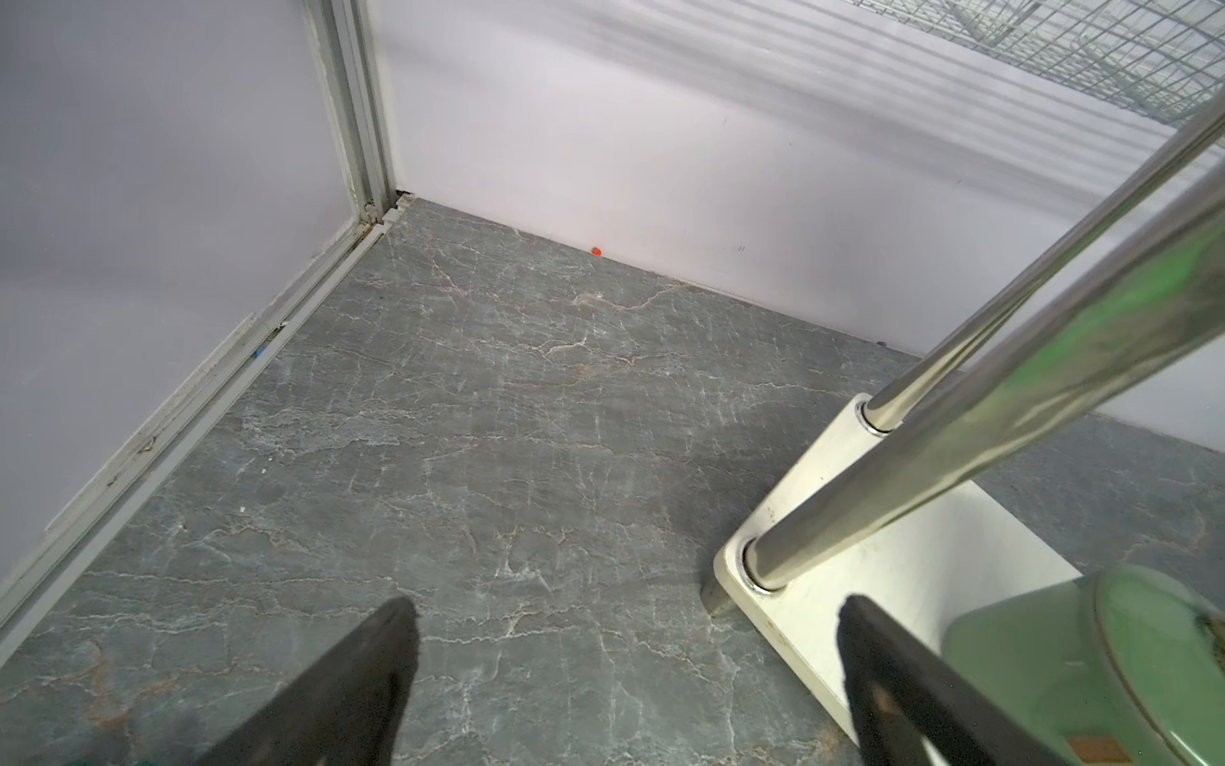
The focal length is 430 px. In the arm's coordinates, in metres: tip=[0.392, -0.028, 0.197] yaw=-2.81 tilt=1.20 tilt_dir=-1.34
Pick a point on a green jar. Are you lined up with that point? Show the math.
Green jar: pixel (1095, 655)
Going straight down, the gripper lands at: (535, 712)
Offset right in the image ≈ 0.202 m
Offset up in the image ≈ 0.007 m
Image right, in the arm's axes = (cos(yaw), sin(yaw)) = (cos(-2.81), sin(-2.81)) = (-0.946, -0.326)
Image up, in the arm's axes = (-sin(yaw), cos(yaw)) = (0.326, -0.946)
Move = offset right × image right + offset up × image up = 0.202 × (-0.946, -0.326) + 0.007 × (0.326, -0.946) = (-0.189, -0.072) m
Goal = tip + move = (0.392, -0.028) + (-0.189, -0.072) = (0.203, -0.100) m
Distance to move = √((-0.189)² + (-0.072)²) = 0.202 m
Lined up (within 0.02 m)? 0.202 ≥ 0.02, so no
